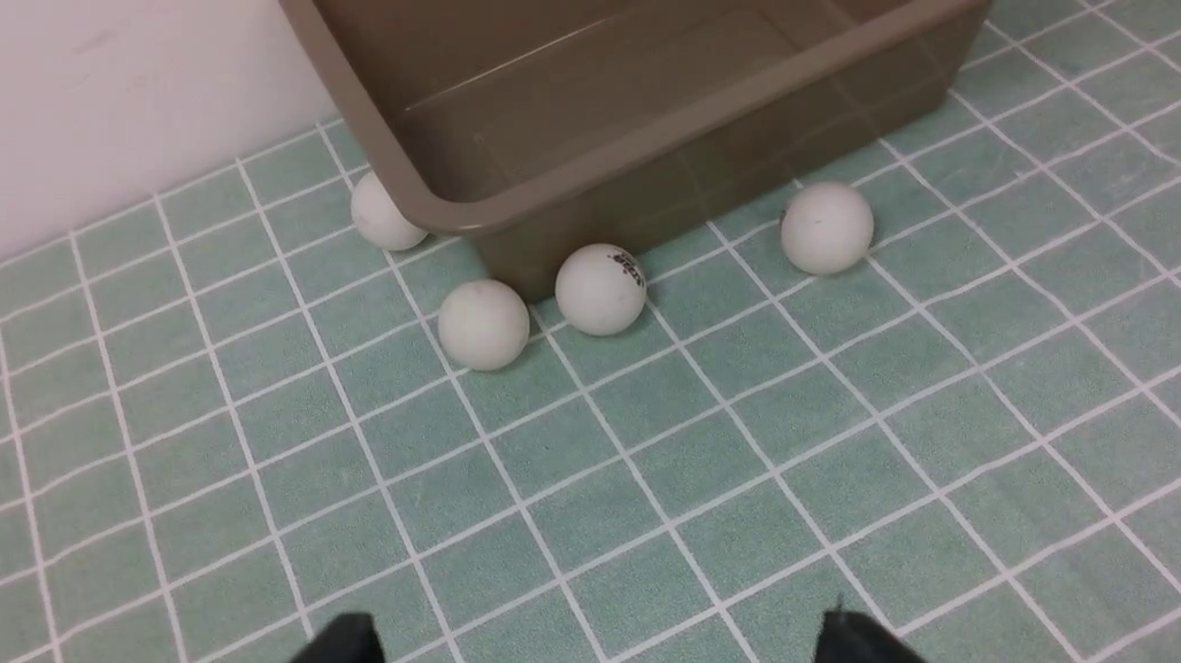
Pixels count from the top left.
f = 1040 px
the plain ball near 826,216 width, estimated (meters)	0.039
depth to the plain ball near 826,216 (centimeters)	43.6
